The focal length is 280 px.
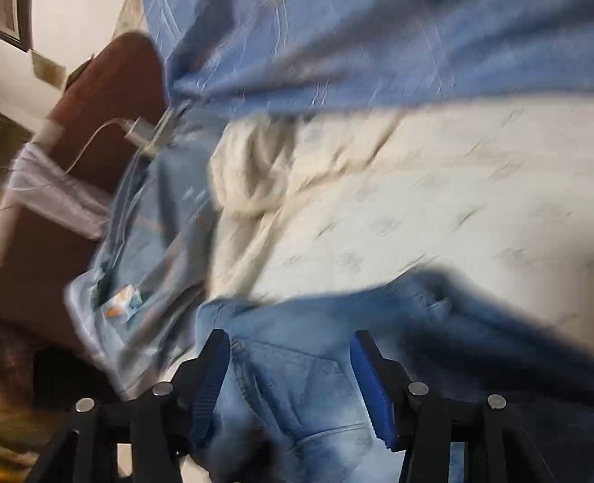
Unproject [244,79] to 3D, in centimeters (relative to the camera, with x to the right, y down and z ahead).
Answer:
(-7.0, -22.7, 33.6)

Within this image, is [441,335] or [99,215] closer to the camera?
[441,335]

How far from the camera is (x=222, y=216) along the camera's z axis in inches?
13.90

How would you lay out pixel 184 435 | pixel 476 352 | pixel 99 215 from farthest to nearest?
pixel 99 215
pixel 476 352
pixel 184 435

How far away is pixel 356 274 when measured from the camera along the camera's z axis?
0.25m

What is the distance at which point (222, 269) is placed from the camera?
0.35 metres

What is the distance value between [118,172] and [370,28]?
0.75 metres

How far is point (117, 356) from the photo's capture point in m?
0.33

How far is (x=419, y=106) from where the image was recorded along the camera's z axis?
0.795ft

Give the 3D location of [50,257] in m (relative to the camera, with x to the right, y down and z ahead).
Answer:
(-0.748, 0.034, 0.599)

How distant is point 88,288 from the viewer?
40.7 cm

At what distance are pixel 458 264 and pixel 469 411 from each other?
14.2 centimetres

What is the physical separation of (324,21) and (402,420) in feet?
1.08

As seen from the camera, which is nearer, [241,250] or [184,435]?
[184,435]

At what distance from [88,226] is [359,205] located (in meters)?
0.77

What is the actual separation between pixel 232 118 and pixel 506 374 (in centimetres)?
48.2

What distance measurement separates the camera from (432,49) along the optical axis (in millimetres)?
195

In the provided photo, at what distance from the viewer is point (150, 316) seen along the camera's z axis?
33.7 centimetres

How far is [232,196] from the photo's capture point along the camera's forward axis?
0.34 meters

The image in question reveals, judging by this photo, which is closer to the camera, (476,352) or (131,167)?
(476,352)

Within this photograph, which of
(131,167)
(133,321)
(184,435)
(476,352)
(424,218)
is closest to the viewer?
(184,435)

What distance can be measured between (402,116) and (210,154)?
32.7 centimetres

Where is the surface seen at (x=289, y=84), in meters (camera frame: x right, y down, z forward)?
(-0.007, -0.199, 0.312)
